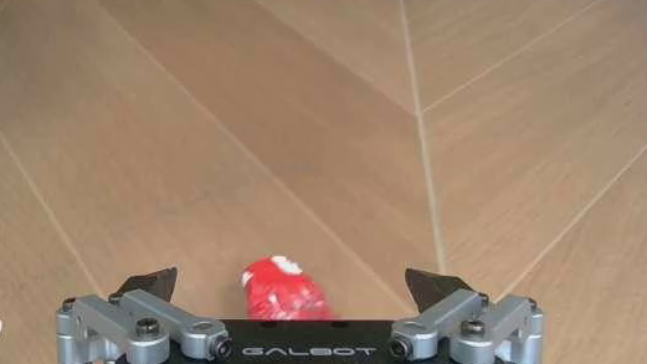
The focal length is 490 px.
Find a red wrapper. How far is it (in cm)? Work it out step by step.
Position in the image: (281, 291)
Endpoints: (242, 288), (319, 288)
Size in pixels = 319 − 242 = 77 px
Actual size ≈ 4.2 cm
Distance from the camera = focal length × actual size ÷ size in pixels = 490 × 4.2 ÷ 77 = 26.7 cm
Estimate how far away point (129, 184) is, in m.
0.349
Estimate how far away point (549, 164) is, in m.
0.389
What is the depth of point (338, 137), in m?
0.394
